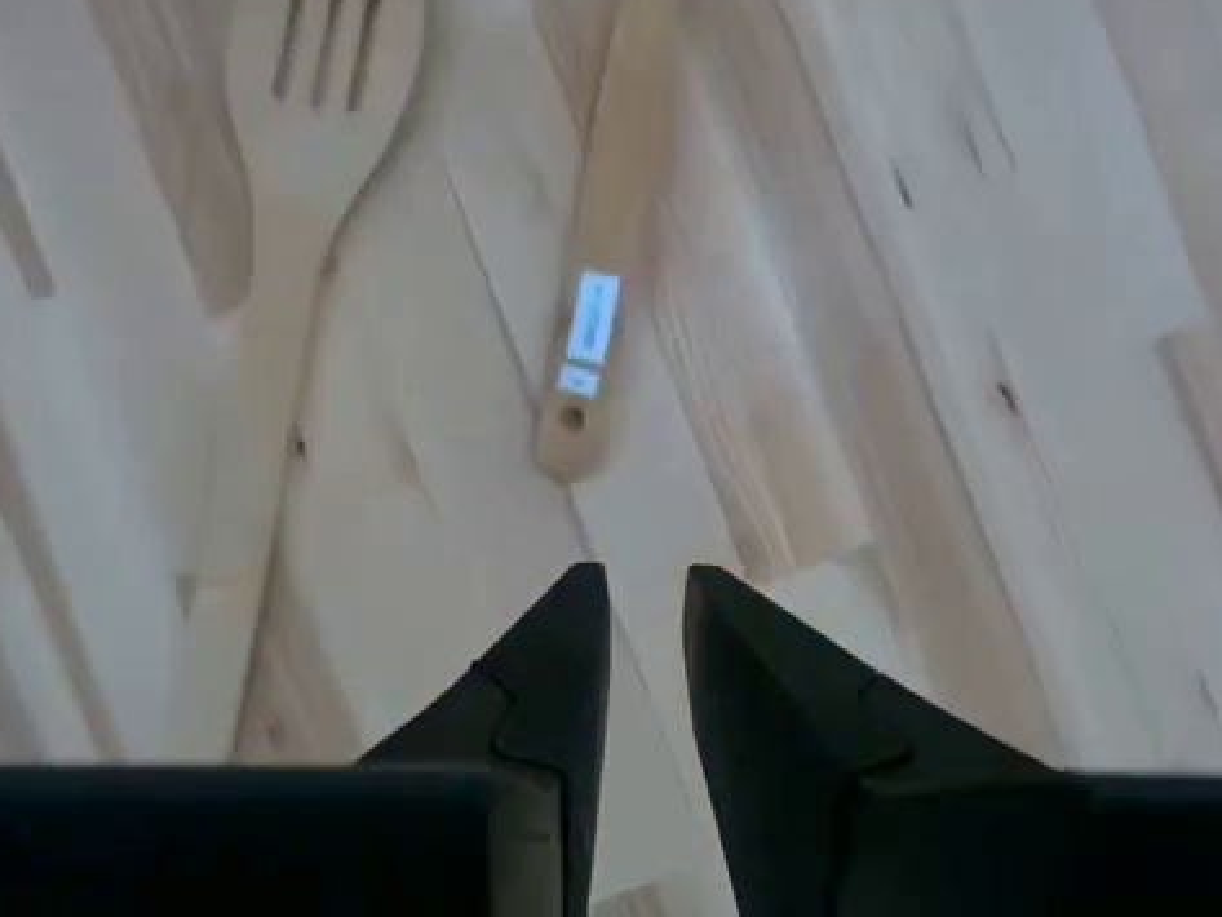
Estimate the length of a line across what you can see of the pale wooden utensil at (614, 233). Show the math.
Physical size ~ 2.4 cm
Endpoints: (576, 226), (647, 240)
Apparent size = sqrt((647 - 576)**2 + (240 - 226)**2) = 72 px
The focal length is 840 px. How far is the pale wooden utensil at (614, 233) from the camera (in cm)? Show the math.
Depth = focal length * physical size / apparent size = 840 * 2.4 / 72 = 28.0 cm
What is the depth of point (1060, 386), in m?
0.277
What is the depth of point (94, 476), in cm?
27.3
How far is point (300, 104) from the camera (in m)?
0.269
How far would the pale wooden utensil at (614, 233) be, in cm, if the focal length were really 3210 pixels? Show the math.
Depth = focal length * physical size / apparent size = 3210 * 2.4 / 72 = 107.0 cm
